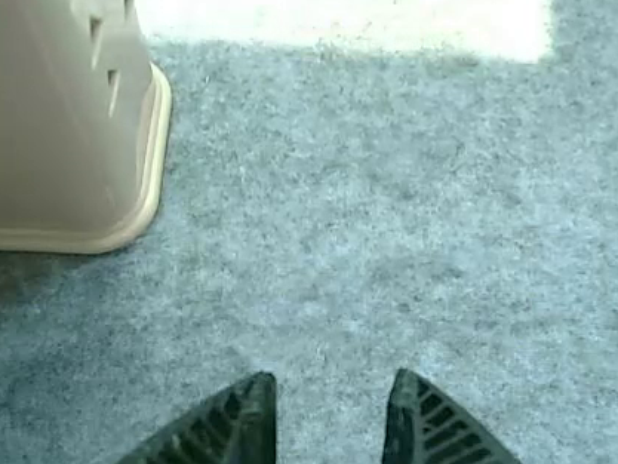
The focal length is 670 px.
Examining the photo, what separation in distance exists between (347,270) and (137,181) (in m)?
0.066

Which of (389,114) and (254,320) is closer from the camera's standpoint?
(254,320)

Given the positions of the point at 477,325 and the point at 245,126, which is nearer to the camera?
the point at 477,325

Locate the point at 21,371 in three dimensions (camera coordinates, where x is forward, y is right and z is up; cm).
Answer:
(17.7, -7.6, -3.7)

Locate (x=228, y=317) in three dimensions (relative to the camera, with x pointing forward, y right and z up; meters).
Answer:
(0.186, -0.022, -0.024)

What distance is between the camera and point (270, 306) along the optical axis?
0.188m

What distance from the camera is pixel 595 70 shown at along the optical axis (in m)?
0.235

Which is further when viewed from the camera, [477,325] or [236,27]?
[236,27]

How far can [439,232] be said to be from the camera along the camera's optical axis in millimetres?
201

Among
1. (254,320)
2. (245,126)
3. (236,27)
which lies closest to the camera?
(254,320)

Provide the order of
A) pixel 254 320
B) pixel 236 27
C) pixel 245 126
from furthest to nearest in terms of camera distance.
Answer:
pixel 236 27 → pixel 245 126 → pixel 254 320

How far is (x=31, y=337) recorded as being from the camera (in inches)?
7.15

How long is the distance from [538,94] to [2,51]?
16.9cm

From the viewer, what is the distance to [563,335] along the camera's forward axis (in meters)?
0.185

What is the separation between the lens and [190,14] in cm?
24.4

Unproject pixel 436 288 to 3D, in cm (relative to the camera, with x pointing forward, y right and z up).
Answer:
(19.1, 3.7, -1.6)

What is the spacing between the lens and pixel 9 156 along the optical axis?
159 mm

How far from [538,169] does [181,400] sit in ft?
0.428

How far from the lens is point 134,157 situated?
0.620 ft

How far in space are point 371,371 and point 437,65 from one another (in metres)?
0.114

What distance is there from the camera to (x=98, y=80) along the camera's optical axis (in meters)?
0.156

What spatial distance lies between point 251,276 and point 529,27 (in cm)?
14.0

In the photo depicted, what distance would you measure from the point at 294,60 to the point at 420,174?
62mm
